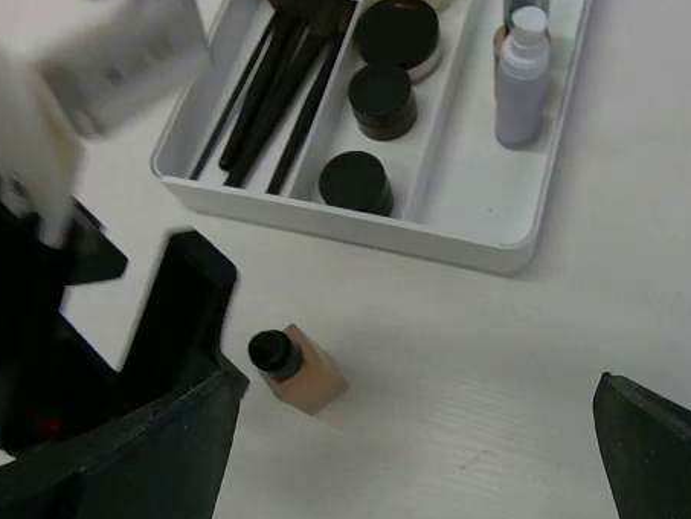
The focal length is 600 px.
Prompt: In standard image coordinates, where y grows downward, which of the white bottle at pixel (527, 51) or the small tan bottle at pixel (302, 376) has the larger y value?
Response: The small tan bottle

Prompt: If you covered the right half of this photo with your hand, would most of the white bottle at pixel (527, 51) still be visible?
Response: No

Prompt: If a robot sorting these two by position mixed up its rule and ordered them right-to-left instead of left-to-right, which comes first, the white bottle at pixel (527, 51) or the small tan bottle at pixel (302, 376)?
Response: The white bottle

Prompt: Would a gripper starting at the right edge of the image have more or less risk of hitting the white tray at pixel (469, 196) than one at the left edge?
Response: More

